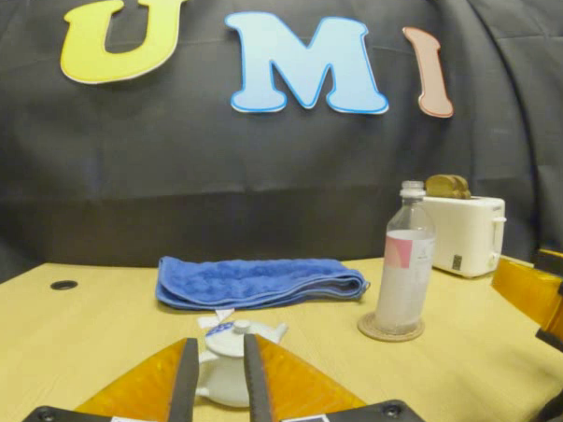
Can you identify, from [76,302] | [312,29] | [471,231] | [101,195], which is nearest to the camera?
[76,302]

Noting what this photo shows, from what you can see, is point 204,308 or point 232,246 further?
point 232,246

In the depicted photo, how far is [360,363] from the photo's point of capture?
28.5cm

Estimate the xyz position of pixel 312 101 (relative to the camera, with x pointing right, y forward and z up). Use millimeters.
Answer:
(80, 642, 281)

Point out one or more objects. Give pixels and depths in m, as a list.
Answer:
- white teapot [228,371]: 0.202 m
- bottle [403,268]: 0.320 m
- folded blue towel [261,282]: 0.495 m
- coaster [369,328]: 0.364 m

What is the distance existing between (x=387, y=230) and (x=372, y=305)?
178 mm

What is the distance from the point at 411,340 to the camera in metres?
0.32

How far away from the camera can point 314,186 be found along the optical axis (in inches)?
26.26

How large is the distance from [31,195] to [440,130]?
1041 mm

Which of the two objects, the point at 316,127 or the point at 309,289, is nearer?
the point at 309,289

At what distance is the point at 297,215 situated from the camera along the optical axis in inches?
26.46

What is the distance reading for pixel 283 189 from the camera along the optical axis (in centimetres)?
65.3

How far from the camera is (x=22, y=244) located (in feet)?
1.79

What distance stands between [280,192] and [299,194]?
0.04 m

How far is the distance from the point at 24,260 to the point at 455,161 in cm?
118.1

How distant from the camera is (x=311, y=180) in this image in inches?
26.14

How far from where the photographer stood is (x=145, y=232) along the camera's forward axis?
61.0 cm

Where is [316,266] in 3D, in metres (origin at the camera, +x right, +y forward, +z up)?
(0.066, 0.530, -0.112)
